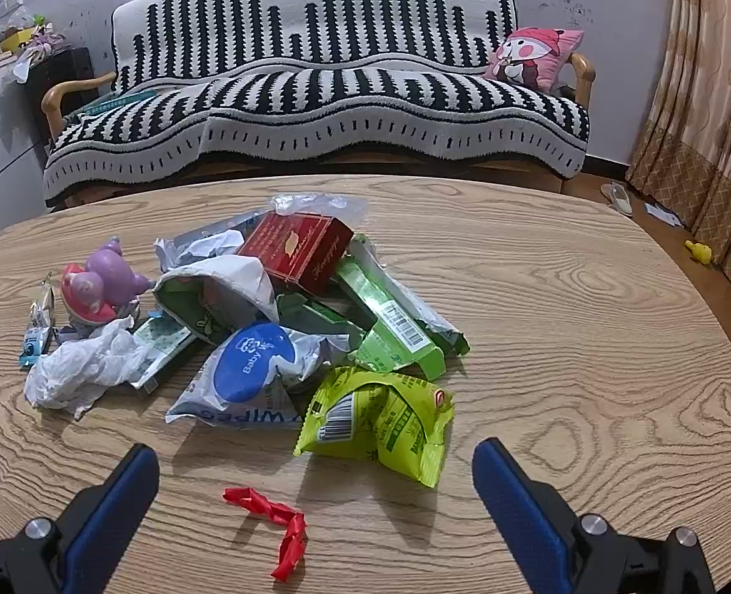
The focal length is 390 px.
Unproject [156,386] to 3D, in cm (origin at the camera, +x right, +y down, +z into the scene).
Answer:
(-14.9, 6.2, 24.0)

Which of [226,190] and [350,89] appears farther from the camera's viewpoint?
[350,89]

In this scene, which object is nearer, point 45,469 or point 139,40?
point 45,469

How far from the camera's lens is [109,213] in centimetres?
45.4

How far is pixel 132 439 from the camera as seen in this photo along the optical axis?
210mm

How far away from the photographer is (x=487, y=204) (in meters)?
0.458

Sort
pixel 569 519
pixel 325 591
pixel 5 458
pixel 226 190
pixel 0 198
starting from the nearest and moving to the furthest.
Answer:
pixel 569 519 → pixel 325 591 → pixel 5 458 → pixel 226 190 → pixel 0 198

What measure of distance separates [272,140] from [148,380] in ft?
2.652

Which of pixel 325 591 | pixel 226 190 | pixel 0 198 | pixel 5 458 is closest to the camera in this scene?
pixel 325 591

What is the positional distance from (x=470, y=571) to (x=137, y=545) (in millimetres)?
192

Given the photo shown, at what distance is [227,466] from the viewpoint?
8.04 inches

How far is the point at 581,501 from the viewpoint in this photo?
0.190 m

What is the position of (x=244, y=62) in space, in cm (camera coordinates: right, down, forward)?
(-40.2, -87.3, 116.0)

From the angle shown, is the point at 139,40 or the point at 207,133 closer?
the point at 207,133

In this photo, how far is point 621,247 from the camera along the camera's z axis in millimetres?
413

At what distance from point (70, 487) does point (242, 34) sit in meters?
1.488

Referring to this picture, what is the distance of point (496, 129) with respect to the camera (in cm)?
91.6

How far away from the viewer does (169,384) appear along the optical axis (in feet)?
0.812

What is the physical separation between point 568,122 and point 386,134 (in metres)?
0.542

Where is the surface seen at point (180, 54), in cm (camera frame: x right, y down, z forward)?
(-65.2, -95.0, 111.7)

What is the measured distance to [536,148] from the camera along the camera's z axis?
952mm

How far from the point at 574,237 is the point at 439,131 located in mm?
612

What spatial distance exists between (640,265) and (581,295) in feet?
0.486
